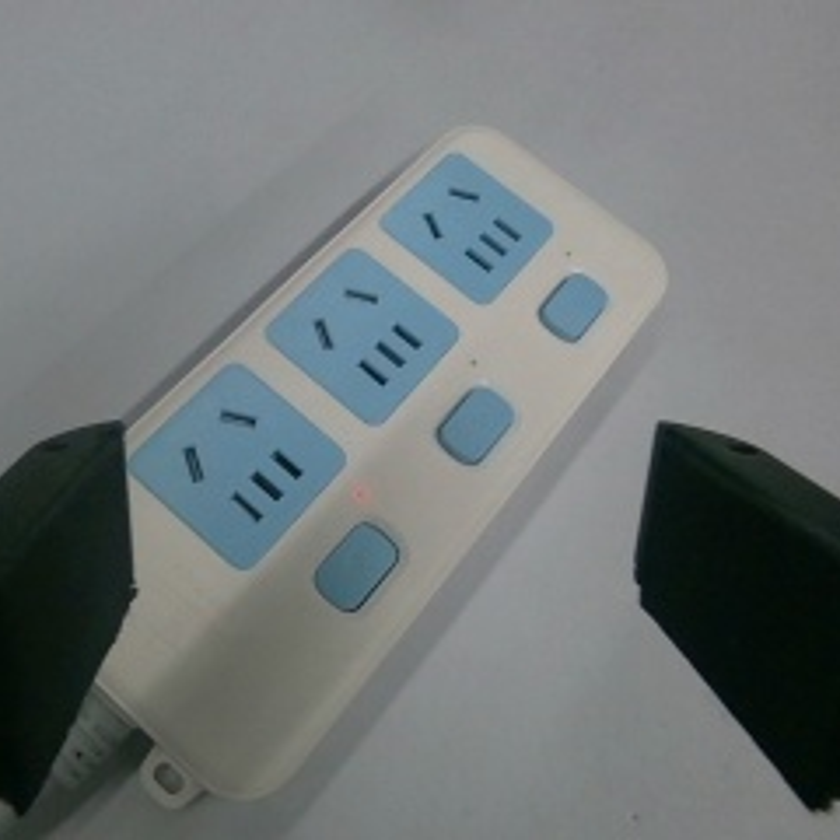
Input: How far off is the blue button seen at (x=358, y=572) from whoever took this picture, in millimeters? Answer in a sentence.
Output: The blue button seen at (x=358, y=572) appears at a camera distance of 156 mm.
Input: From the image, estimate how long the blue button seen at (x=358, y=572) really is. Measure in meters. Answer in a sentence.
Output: Measured end to end, the blue button seen at (x=358, y=572) is approximately 0.019 m.
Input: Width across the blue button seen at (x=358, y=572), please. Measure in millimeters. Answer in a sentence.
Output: A gripper closing on the blue button seen at (x=358, y=572) needs an opening of about 11 mm.
